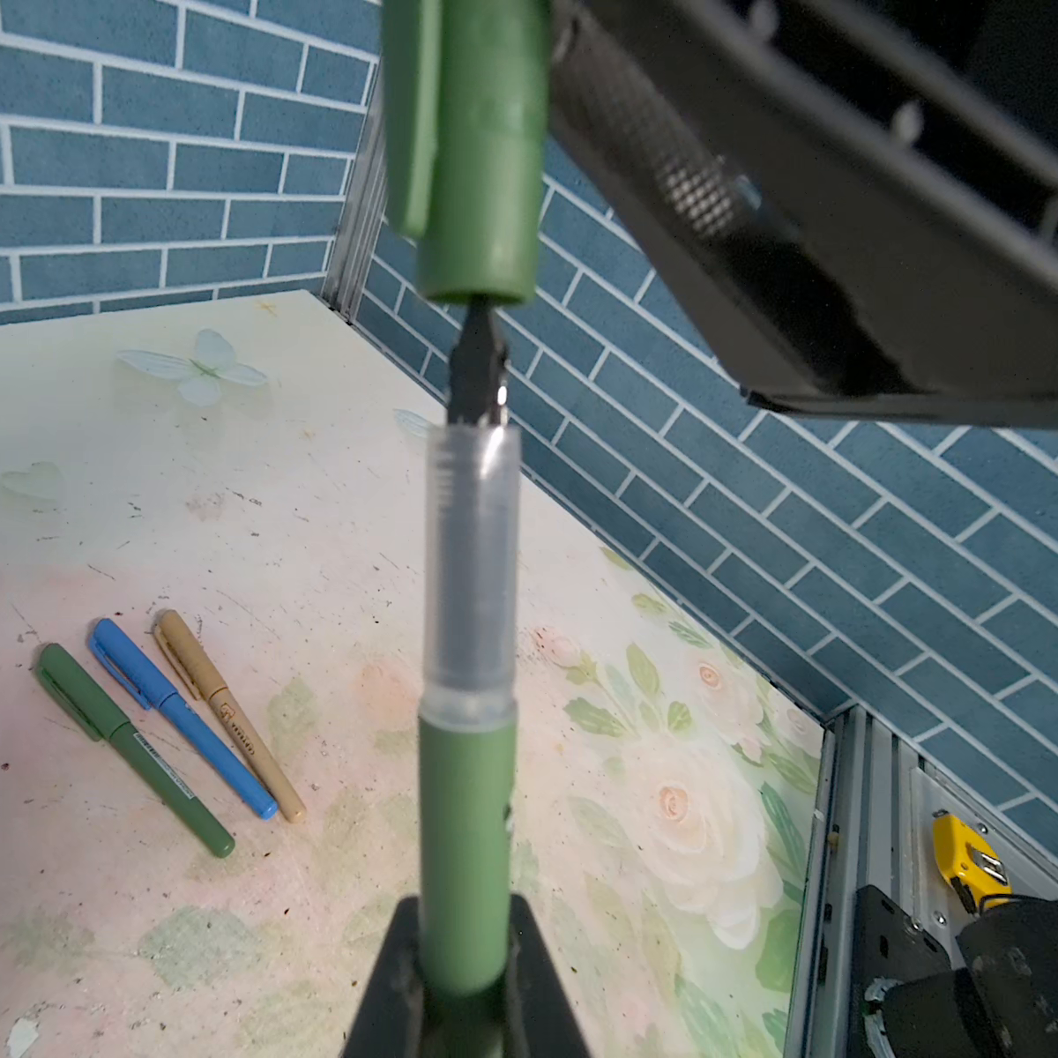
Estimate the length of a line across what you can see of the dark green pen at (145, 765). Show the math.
Physical size ≈ 13.4 cm
Edges: (39, 653), (229, 853)
Size in pixels = √((229 − 39)² + (853 − 653)²) = 276 px
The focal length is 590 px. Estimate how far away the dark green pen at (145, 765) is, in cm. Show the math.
Distance = focal length × physical size ÷ size in pixels = 590 × 13.4 ÷ 276 = 28.6 cm
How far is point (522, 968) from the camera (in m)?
0.07
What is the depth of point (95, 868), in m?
0.26
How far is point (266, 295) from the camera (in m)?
0.62
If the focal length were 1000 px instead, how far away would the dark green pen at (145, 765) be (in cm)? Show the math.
Distance = focal length × physical size ÷ size in pixels = 1000 × 13.4 ÷ 276 = 48.6 cm
